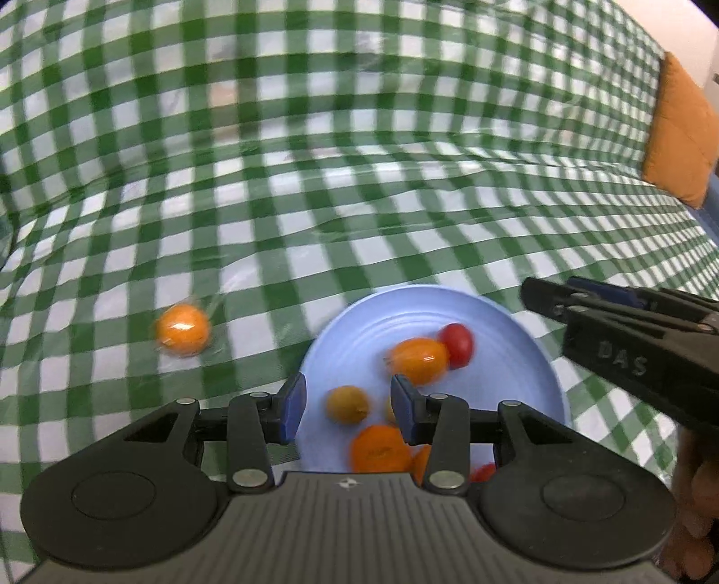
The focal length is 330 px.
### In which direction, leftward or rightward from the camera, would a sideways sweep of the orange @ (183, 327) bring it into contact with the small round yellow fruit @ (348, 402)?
Rightward

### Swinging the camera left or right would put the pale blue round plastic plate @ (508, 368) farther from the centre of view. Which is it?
Left

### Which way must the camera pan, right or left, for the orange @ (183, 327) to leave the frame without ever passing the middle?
Right

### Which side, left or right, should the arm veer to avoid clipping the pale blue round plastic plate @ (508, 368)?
Left

